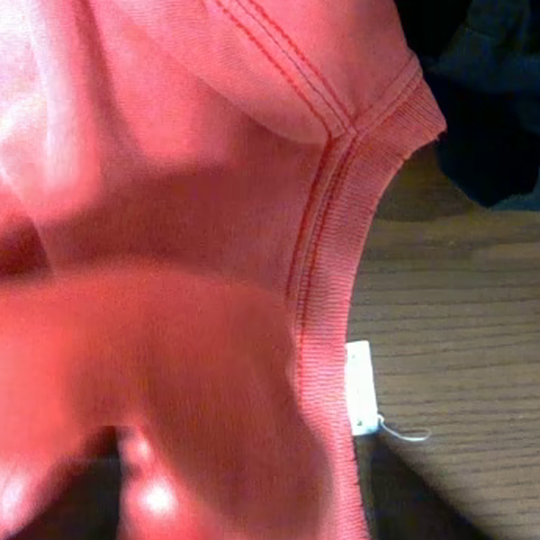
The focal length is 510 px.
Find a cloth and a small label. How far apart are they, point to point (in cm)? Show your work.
Cloth: pixel (2, 141), depth ≈ 16.1 cm
Small label: pixel (360, 390), depth ≈ 17.4 cm
Offset in the image plane ≈ 14.3 cm
Depth offset = 17.4 - 16.1 = 1.3 cm
Total distance = sqrt(offset in the image plane^2 + depth offset^2) = sqrt(14.3^2 + 1.3^2) = 14.4 cm
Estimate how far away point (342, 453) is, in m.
0.172
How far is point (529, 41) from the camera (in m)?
0.133
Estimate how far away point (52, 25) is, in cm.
15.2
